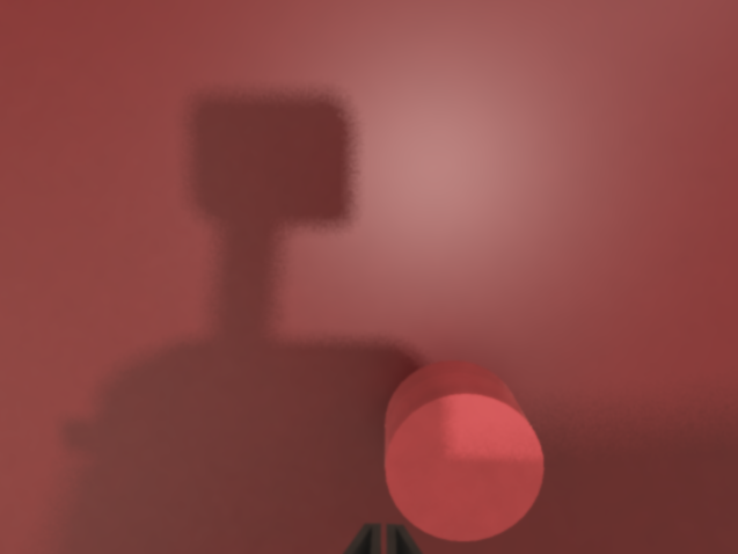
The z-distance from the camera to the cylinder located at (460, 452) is 0.204 metres.
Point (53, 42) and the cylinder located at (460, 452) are 0.199 metres apart.
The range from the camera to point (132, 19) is 0.218 metres.
